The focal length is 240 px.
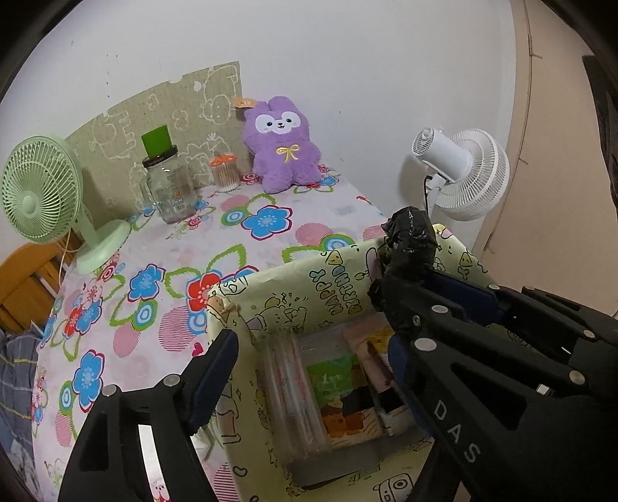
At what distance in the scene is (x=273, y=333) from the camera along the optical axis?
0.185 m

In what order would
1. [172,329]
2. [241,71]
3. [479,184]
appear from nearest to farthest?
[172,329]
[241,71]
[479,184]

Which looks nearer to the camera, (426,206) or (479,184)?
(479,184)

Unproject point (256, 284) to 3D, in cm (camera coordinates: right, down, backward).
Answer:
(-3.6, 1.0, -15.3)

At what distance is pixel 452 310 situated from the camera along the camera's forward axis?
0.264 feet

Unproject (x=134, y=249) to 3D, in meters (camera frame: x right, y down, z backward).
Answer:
(-0.342, -0.040, -0.365)

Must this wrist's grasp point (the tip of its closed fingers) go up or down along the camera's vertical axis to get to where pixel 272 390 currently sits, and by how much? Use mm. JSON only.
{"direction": "down", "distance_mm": 48}

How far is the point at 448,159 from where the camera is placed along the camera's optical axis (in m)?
0.479

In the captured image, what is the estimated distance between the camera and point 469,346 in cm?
6.0

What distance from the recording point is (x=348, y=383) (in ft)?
0.526

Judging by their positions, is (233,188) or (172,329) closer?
(172,329)

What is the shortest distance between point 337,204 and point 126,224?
0.471m

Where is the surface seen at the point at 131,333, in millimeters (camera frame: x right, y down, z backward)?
(-234, 83, -237)

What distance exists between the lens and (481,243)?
3.379ft

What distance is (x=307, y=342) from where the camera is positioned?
0.667ft

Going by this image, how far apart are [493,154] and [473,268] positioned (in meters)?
0.513

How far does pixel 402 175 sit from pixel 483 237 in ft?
2.274

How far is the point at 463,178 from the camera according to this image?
1.657ft

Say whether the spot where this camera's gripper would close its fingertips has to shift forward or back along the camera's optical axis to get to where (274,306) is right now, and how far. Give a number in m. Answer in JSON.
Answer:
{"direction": "forward", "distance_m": 0.041}

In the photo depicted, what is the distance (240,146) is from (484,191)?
0.598 metres

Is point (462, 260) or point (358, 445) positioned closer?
point (358, 445)

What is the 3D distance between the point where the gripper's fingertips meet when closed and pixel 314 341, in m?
0.078

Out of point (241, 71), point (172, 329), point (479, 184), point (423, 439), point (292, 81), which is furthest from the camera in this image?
point (479, 184)

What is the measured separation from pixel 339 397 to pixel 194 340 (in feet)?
0.553

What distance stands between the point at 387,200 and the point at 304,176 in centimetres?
41.6

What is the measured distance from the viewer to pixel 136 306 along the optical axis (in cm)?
26.9

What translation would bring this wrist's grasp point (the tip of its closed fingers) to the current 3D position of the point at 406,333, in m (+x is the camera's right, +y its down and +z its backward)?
(0.041, -0.008, 0.037)
